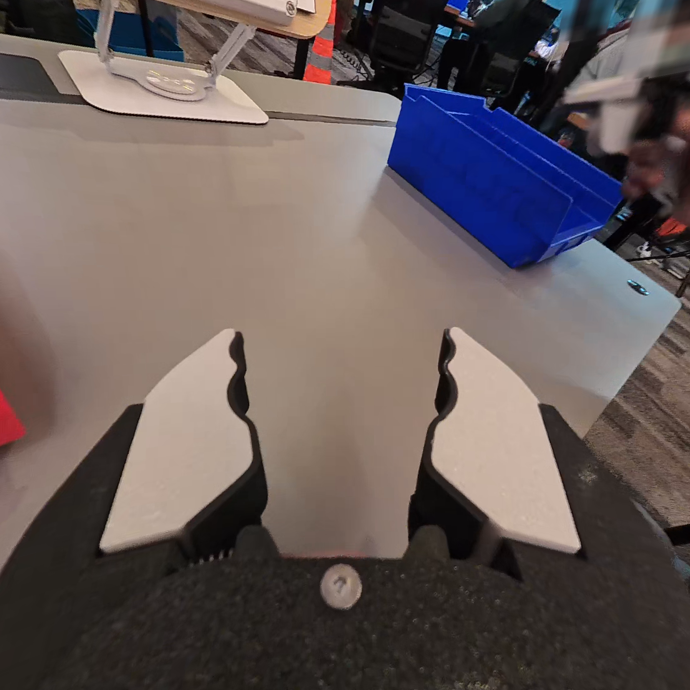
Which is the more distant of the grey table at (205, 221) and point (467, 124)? It's point (467, 124).
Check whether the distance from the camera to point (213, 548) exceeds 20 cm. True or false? false
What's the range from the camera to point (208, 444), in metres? The depth is 0.076 m.
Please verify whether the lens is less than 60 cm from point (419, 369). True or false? true
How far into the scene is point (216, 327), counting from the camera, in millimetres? Roughly 248 mm.
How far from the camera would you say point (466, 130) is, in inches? Approximately 16.7 in.
